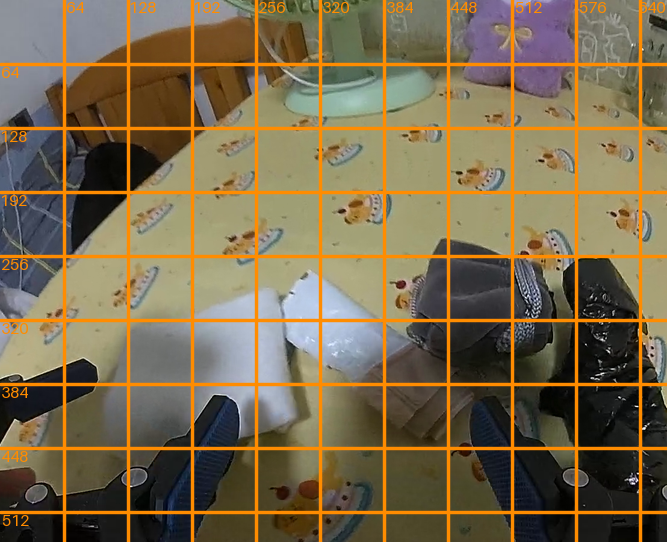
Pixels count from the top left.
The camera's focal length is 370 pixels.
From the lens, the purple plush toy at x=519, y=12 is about 11.7 inches away.
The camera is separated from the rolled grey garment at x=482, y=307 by 5.1 inches.
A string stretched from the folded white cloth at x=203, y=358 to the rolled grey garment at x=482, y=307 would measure 4.6 inches.
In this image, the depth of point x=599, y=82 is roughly 14.6 inches.
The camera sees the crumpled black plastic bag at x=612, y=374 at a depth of 4.2 inches.
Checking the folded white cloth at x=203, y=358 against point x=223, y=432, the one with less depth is point x=223, y=432.
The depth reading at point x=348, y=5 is 10.3 inches.
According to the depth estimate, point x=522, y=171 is 9.6 inches from the camera.
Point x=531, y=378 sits 5.5 inches from the camera.
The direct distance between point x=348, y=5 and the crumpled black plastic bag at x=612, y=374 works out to 12.8 inches.
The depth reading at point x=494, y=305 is 5.0 inches.
